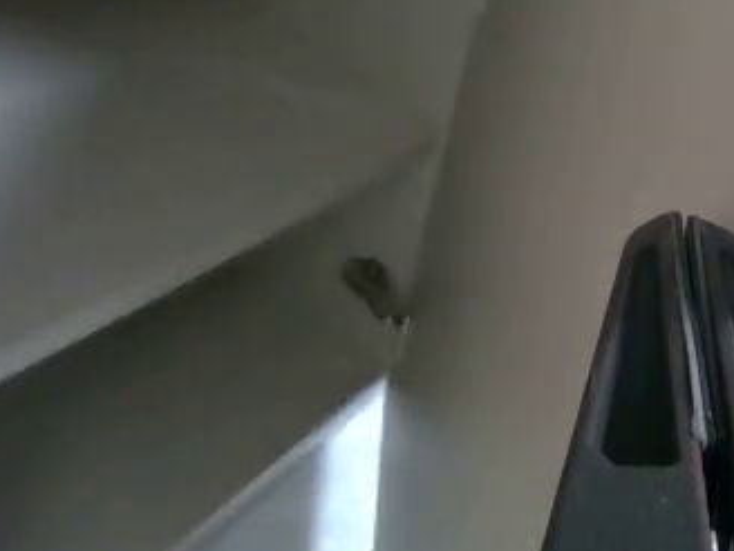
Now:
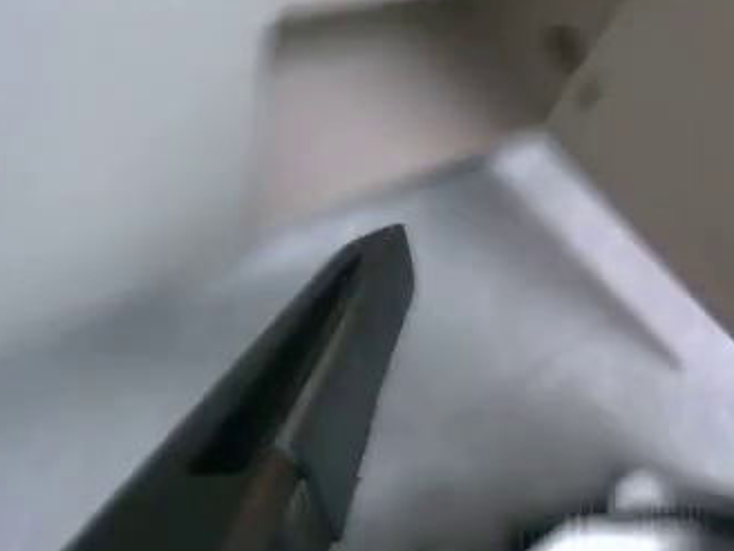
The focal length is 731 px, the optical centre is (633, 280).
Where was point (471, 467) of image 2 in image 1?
out of view
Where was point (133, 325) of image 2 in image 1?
out of view
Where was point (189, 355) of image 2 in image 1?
out of view
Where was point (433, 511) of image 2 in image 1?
out of view
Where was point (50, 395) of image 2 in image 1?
out of view
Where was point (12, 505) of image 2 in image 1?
out of view
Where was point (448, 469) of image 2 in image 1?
out of view
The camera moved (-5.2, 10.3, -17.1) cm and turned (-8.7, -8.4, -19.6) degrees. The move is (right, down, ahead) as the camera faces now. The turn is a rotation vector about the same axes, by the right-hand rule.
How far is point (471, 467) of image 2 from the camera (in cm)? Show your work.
Same point in image 1: out of view, so can't triangulate
Depth ≈ 79.9 cm
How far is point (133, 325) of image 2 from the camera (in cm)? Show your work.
Same point in image 1: out of view, so can't triangulate
Depth ≈ 68.6 cm
